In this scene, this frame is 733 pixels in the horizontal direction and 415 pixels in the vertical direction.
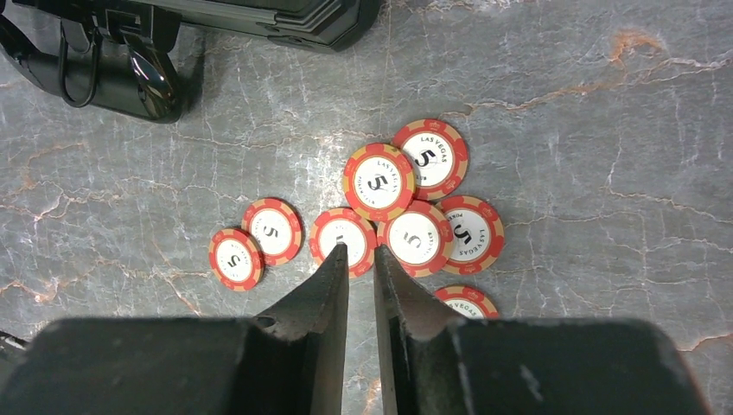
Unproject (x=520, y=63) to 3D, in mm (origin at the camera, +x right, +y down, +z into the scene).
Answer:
(71, -66, 169)

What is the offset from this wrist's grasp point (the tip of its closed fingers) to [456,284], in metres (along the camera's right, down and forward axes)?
(0.049, 0.022, 0.043)

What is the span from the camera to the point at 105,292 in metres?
0.270

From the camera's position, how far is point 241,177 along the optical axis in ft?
0.727

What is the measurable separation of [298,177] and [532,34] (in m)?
0.135

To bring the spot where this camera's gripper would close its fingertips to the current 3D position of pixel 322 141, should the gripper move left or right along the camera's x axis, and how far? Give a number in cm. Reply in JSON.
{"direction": "left", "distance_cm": 2.1}

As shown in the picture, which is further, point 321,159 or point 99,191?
point 99,191

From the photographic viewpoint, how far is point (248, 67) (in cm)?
21.0

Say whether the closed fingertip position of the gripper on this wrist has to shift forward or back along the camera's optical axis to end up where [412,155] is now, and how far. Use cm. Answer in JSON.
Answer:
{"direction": "forward", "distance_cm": 3.7}

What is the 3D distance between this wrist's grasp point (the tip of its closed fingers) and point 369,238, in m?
0.051

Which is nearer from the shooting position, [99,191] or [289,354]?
[289,354]

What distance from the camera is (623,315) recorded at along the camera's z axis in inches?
6.73

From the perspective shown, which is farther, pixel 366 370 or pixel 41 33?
pixel 41 33

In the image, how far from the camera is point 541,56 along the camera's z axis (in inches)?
6.53

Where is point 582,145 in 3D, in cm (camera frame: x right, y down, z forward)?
(9.7, -2.8, 16.6)

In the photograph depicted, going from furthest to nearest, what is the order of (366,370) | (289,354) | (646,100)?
(366,370) > (646,100) > (289,354)

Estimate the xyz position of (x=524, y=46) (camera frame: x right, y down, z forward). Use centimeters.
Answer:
(7.2, -7.3, 16.7)

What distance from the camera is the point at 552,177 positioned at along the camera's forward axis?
172 mm

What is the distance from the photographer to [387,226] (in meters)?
0.195

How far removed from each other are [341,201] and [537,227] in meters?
0.099

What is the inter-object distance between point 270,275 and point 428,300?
6.13 inches

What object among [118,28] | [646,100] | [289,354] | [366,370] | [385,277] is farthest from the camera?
[366,370]

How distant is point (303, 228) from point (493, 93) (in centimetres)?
12.2

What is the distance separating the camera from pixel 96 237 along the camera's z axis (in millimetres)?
265

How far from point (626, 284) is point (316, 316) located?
158 millimetres

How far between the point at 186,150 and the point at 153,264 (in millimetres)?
84

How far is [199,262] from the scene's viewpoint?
0.788 ft
